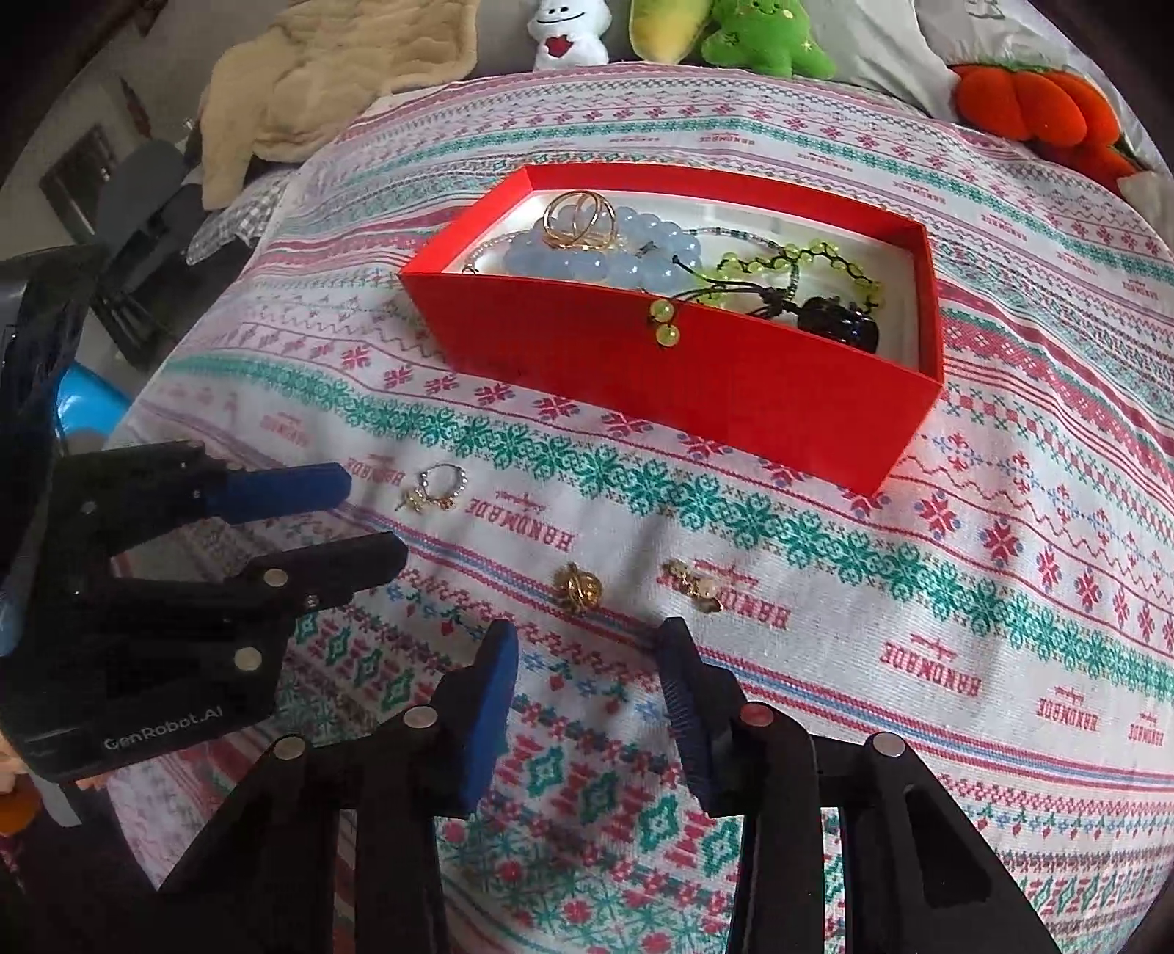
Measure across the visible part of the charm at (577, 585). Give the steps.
True span ≈ 1.6 cm
Opposite edges: (562, 569), (596, 607)
Span in the image = sqrt((596 - 562)^2 + (607 - 569)^2) = 51 px
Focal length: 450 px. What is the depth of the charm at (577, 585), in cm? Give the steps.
Depth = focal length * true span / span in the image = 450 * 1.6 / 51 = 14.1 cm
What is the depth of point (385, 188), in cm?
28.2
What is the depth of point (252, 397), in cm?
19.7
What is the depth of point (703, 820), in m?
0.097
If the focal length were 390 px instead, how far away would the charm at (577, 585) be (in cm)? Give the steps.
Depth = focal length * true span / span in the image = 390 * 1.6 / 51 = 12.2 cm
